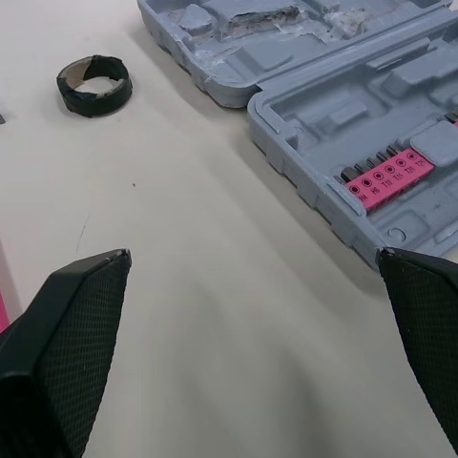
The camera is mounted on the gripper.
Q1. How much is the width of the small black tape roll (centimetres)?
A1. around 4 centimetres

